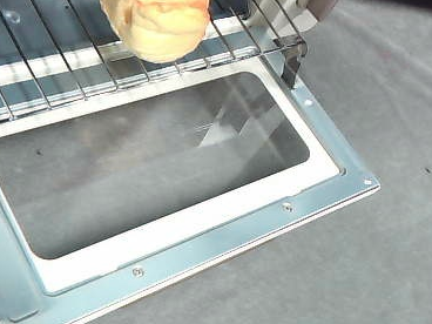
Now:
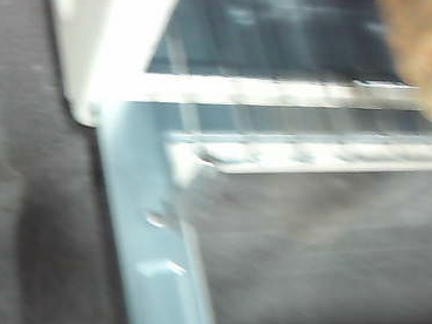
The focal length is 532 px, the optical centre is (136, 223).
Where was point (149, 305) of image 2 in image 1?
out of view
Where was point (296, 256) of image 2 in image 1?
[97, 180]
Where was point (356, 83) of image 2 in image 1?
[110, 45]
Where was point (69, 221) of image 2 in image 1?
out of view
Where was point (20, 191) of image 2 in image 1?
out of view
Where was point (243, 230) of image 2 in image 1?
[53, 173]
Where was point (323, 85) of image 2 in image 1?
[85, 52]
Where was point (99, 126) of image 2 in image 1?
out of view
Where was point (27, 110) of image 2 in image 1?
out of view
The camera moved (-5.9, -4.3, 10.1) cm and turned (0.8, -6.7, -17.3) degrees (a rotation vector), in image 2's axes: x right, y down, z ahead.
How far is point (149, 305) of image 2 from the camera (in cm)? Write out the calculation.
Same point in image 1: out of view, so can't triangulate
Estimated depth ~ 20.6 cm
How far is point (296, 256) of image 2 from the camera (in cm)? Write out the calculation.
Same point in image 1: (97, 180)
Lens distortion: small
Without the rotation = (97, 180) rotated by (-0.8, 6.7, 17.3) degrees = (172, 187)
Shift in x = 172 - 296 = -124 px
Pixels from centre = 172 - 136 = 36 px
Depth = (focal length * move right - pixels from centre * move ahead) / shift = (532 * (-5.9) - 36 * 10.1) / (-124) = (-3138.8 - 363.6) / (-124) = -3502.4 / (-124) = 28.2 cm
